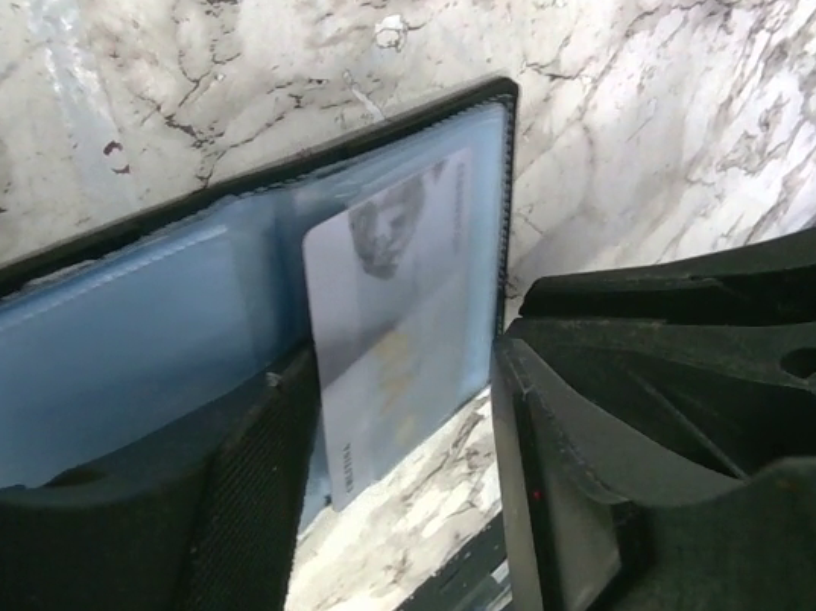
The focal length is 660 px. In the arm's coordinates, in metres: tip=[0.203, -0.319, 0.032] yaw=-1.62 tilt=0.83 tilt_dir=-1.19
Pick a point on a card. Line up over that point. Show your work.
Card: pixel (385, 254)
Spot straight below the gripper: (372, 329)
Offset right in the image: about 0.005 m
Offset up in the image: about 0.018 m
Image right, in the arm's axes = (cos(yaw), sin(yaw)) = (cos(-1.62), sin(-1.62)) = (-0.049, -0.999)
Image up, in the arm's axes = (-sin(yaw), cos(yaw)) = (0.999, -0.049)
Move = offset right * image right + offset up * image up = 0.005 * (-0.049, -0.999) + 0.018 * (0.999, -0.049) = (0.018, -0.006) m
New position = tip + move = (0.203, -0.319) + (0.018, -0.006) = (0.221, -0.325) m
Distance to move = sqrt(0.018^2 + (-0.006)^2) = 0.019 m
Lined up before the move (within 0.02 m)? 0.019 < 0.02, so yes
